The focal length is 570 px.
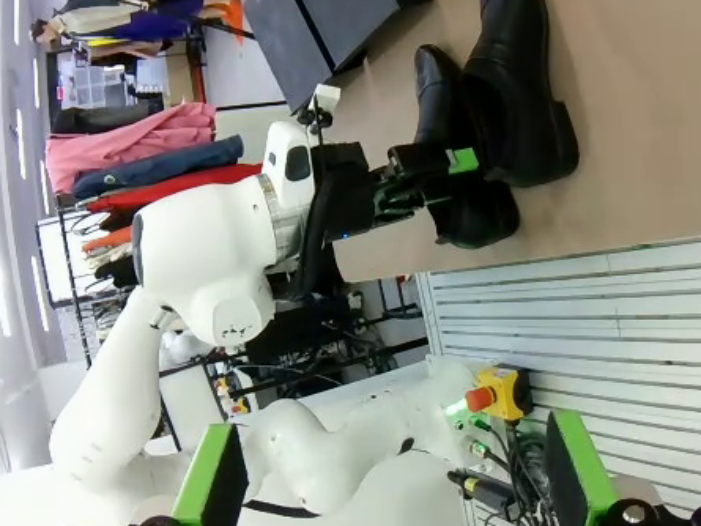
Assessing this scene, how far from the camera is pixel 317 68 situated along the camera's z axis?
924 millimetres

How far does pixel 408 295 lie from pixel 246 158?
104.4cm

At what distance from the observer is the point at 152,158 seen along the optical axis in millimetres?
2065

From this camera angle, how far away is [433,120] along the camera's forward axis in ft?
1.970

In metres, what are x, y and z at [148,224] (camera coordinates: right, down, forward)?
(-0.183, -0.035, 0.497)

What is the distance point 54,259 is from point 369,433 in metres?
3.722

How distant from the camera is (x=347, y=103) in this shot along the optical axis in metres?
1.006

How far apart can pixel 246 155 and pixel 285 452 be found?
1.572m

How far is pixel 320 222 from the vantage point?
0.533 meters

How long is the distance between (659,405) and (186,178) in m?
1.815

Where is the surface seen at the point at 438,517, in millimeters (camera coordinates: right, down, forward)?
(224, 666, 1387)

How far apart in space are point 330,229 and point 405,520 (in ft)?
3.569

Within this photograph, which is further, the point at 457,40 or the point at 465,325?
the point at 465,325

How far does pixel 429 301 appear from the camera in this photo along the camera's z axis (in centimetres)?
116.8

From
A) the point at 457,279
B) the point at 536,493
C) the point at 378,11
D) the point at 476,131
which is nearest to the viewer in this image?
the point at 476,131

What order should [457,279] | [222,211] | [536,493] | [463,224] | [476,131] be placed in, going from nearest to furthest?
[222,211], [476,131], [463,224], [536,493], [457,279]

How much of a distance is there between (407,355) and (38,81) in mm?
4771

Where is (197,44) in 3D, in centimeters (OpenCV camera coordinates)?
(-165.7, -232.7, 570.3)

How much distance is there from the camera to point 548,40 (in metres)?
0.544

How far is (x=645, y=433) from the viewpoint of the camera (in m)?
0.695

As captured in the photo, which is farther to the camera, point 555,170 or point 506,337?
point 506,337

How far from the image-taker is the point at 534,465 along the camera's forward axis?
35.47 inches

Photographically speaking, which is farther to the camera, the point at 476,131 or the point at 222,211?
the point at 476,131
